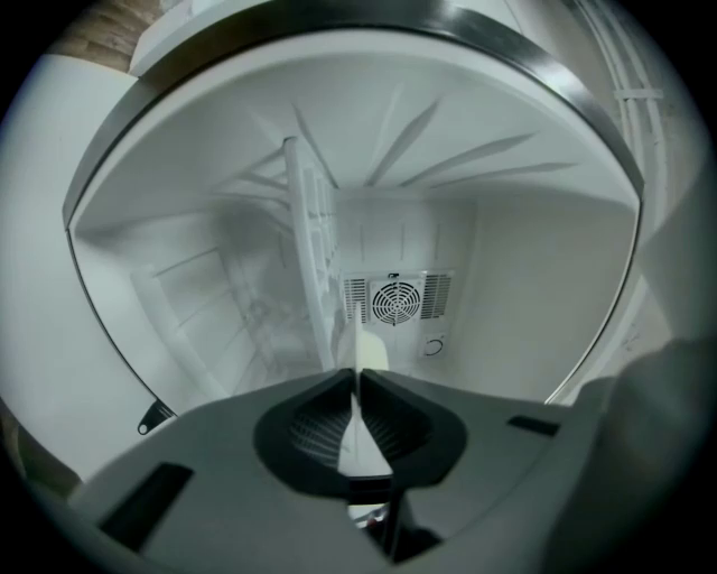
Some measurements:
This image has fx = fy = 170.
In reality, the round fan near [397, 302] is 8 centimeters wide.
